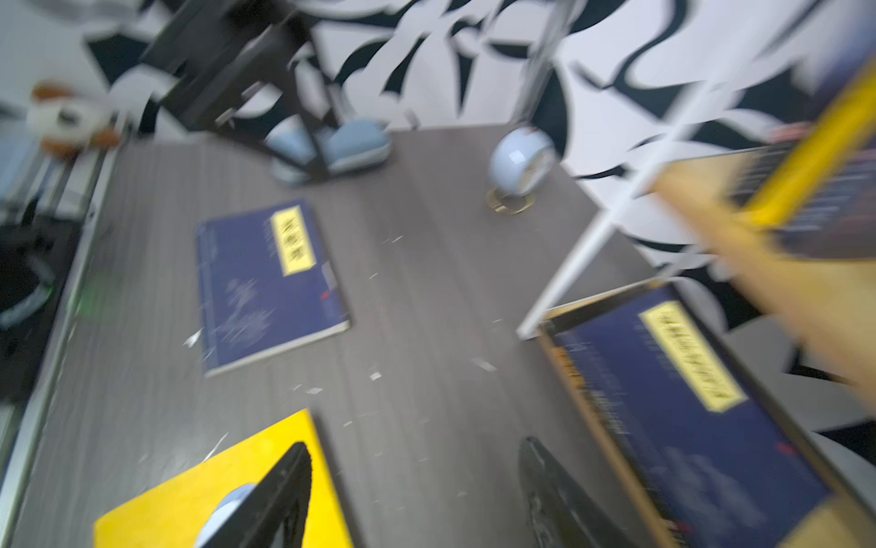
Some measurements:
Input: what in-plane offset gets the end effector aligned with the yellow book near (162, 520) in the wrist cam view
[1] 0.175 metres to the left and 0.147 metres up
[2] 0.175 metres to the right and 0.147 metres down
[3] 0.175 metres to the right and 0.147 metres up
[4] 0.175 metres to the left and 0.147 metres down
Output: [4] 0.175 metres to the left and 0.147 metres down
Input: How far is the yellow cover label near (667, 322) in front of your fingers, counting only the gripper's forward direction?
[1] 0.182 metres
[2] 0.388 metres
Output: [1] 0.182 metres
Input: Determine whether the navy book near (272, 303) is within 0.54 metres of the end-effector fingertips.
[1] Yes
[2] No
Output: [1] Yes
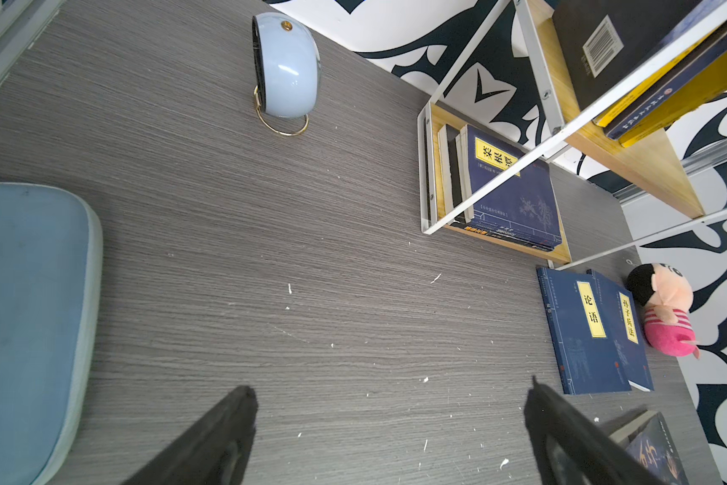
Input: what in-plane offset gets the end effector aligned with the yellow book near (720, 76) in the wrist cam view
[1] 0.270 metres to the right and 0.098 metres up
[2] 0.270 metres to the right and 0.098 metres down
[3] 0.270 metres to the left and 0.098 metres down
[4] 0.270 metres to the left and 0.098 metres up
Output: [1] 0.270 metres to the right and 0.098 metres up
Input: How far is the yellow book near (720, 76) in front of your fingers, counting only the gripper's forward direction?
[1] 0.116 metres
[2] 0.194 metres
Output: [2] 0.194 metres
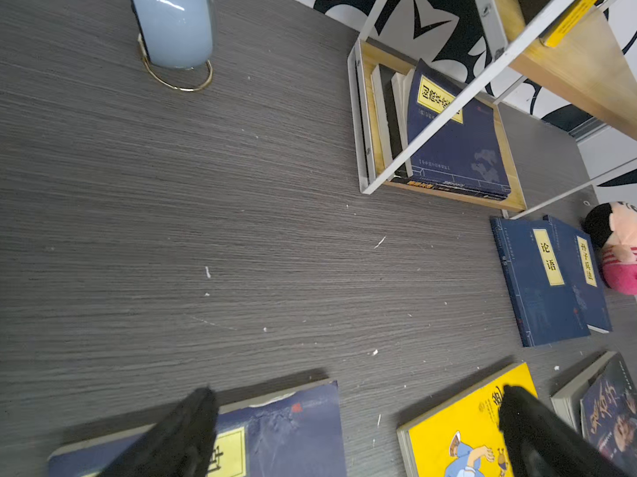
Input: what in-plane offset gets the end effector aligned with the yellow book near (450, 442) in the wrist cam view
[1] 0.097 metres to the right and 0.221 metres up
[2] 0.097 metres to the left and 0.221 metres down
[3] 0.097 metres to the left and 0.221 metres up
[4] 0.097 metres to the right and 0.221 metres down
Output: [4] 0.097 metres to the right and 0.221 metres down
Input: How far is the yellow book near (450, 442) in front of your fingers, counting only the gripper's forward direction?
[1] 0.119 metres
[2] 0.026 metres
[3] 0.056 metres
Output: [1] 0.119 metres
